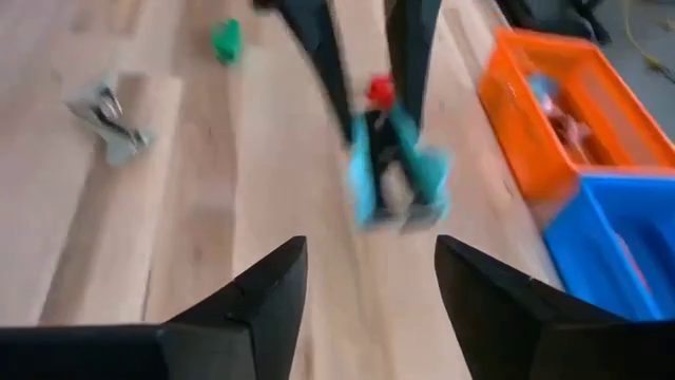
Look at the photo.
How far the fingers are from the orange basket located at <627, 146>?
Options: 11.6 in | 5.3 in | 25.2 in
11.6 in
